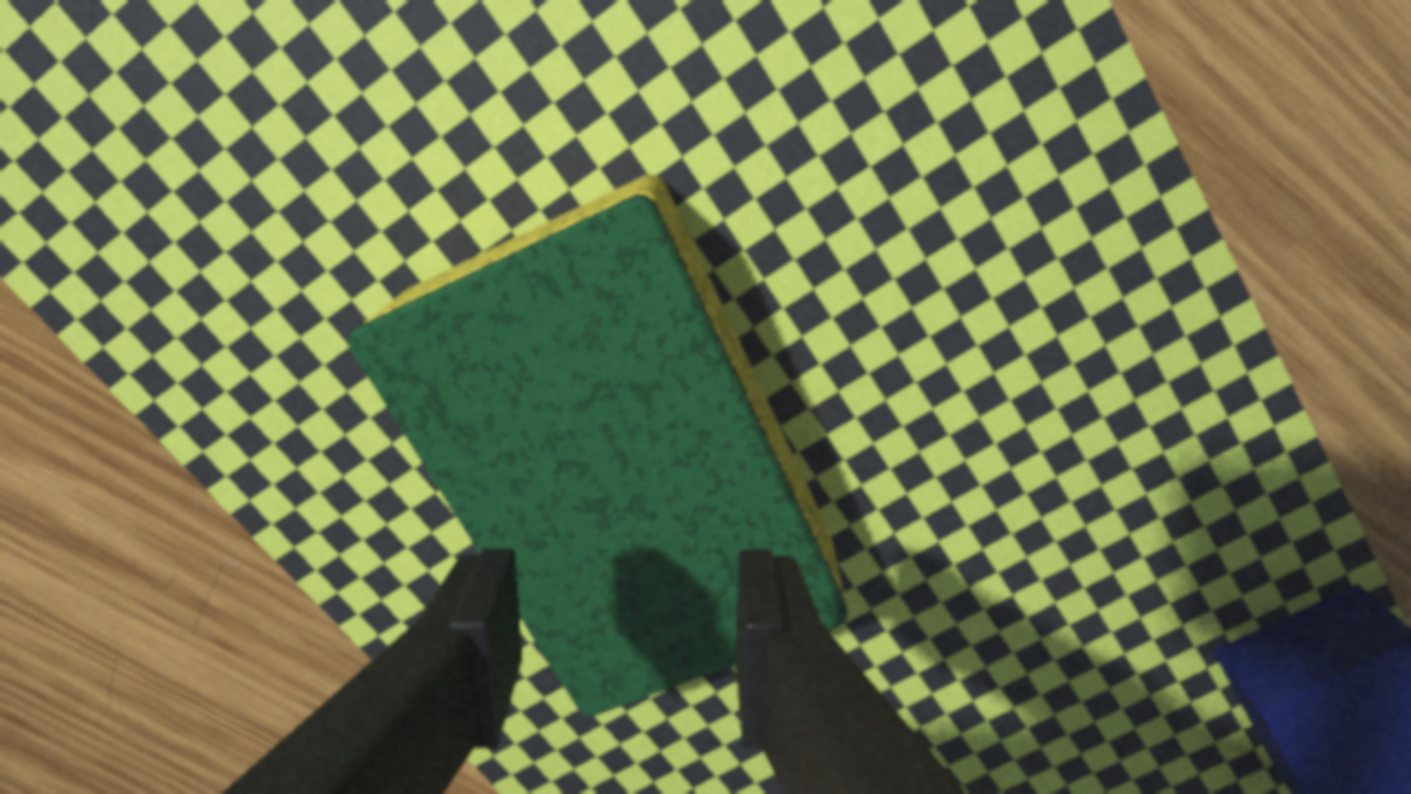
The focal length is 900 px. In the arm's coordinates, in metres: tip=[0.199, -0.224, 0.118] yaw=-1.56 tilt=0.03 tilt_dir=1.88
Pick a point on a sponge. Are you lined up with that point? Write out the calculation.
Sponge: at (602, 442)
Where the gripper would land: (646, 500)
Offset right in the picture ≈ -0.009 m
Offset up in the picture ≈ 0.013 m
Picture right, in the arm's axes = (cos(yaw), sin(yaw)) = (cos(-1.56), sin(-1.56)) = (0.011, -1.000)
Picture up, in the arm's axes = (-sin(yaw), cos(yaw)) = (1.000, 0.011)
Move = offset right * picture right + offset up * picture up = -0.009 * (0.011, -1.000) + 0.013 * (1.000, 0.011) = (0.013, 0.009) m
Goal = tip + move = (0.199, -0.224) + (0.013, 0.009) = (0.212, -0.215) m
Length of the move = sqrt(0.013^2 + 0.009^2) = 0.016 m
Lined up (within 0.02 m)? 0.016 < 0.02, so yes
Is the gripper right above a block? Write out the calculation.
Block: at (1330, 695)
Where the gripper would land: (646, 500)
Offset right in the picture ≈ 0.164 m
Offset up in the picture ≈ -0.056 m
Picture right, in the arm's axes = (cos(yaw), sin(yaw)) = (cos(-1.56), sin(-1.56)) = (0.011, -1.000)
Picture up, in the arm's axes = (-sin(yaw), cos(yaw)) = (1.000, 0.011)
Move = offset right * picture right + offset up * picture up = 0.164 * (0.011, -1.000) + (-0.056) * (1.000, 0.011) = (-0.054, -0.165) m
Goal = tip + move = (0.199, -0.224) + (-0.054, -0.165) = (0.145, -0.389) m
Length of the move = sqrt((-0.054)^2 + (-0.165)^2) = 0.174 m
Lined up (within 0.02 m)? 0.174 >= 0.02, so no
